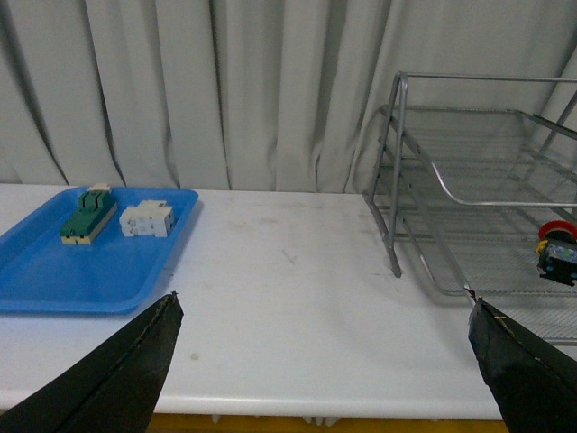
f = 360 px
Determine whether the white block at [145, 218] is narrower than 60 mm. Return a boolean.
Answer:
False
For a 40 mm opening, is the green-and-cream block at [87, 214] narrow enough? Return a boolean.
Answer:
False
How far is the green-and-cream block at [87, 214] from where the picture was taken (millimetres)?
Answer:
Approximately 582 mm.
Need to know how long the green-and-cream block at [87, 214] is before moving on. Answer in millimetres.
Answer:
Approximately 118 mm.
If you measured from the camera, would the button or the rack be closer?
Answer:
The button.
What distance is there between the green-and-cream block at [87, 214] and the white block at [145, 218] (millimetres)?
Answer:
Approximately 103 mm.
